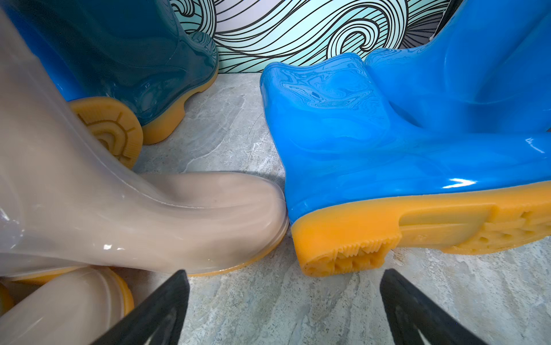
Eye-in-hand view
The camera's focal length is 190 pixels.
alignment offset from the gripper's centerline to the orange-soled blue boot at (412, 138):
10.8 centimetres to the right; 3.9 centimetres up
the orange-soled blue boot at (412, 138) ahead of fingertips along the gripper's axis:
9.2 centimetres
